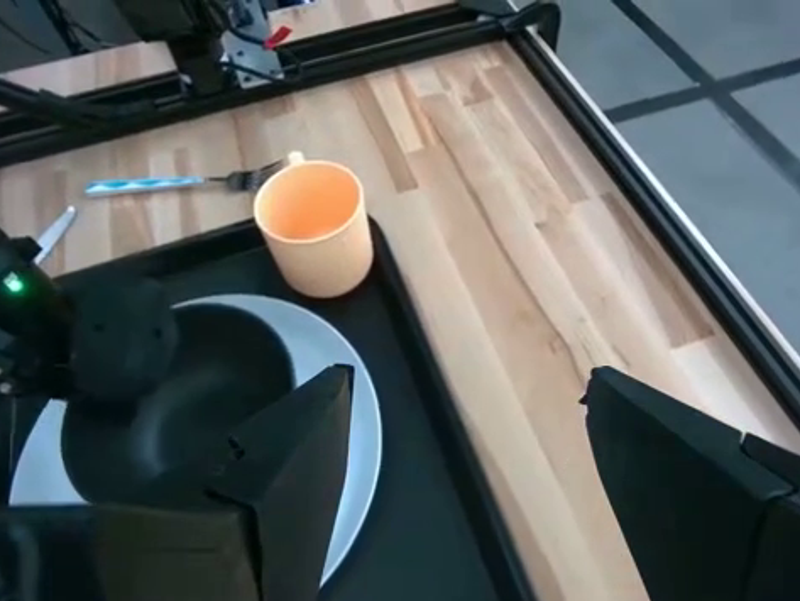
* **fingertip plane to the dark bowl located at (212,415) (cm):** 27.0
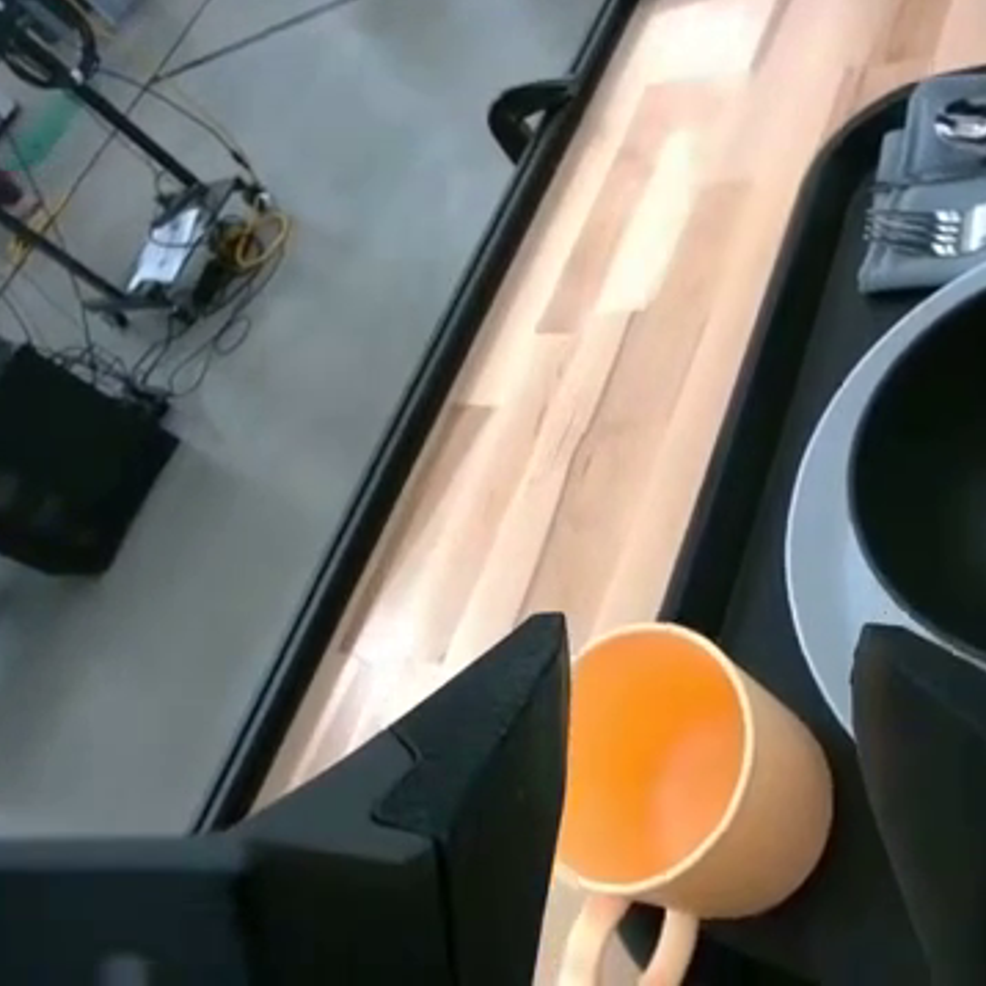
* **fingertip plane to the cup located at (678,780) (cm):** 19.5
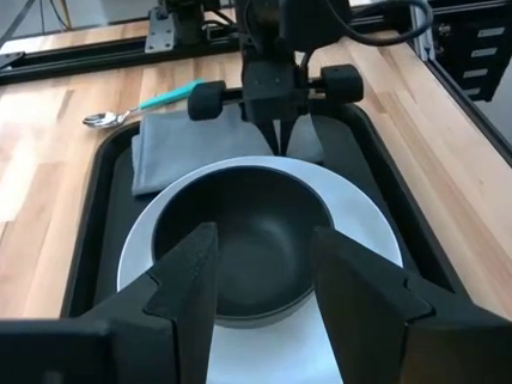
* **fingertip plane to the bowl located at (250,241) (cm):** 24.9
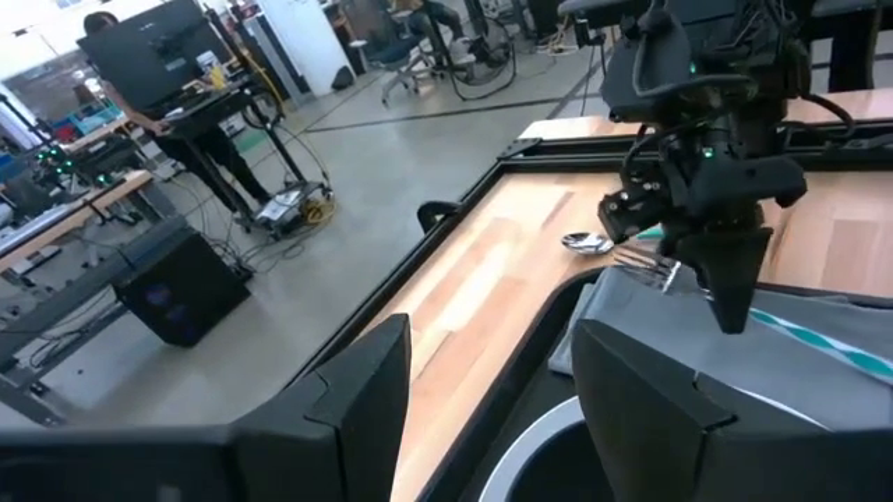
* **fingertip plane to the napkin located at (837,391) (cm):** 16.1
